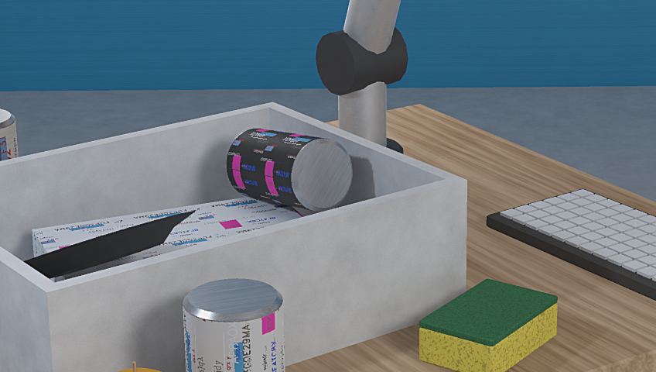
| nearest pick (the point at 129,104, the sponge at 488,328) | The sponge at 488,328. |
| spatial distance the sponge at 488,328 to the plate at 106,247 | 31 cm. |
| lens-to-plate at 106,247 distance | 133 cm. |
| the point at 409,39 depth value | 473 cm. |
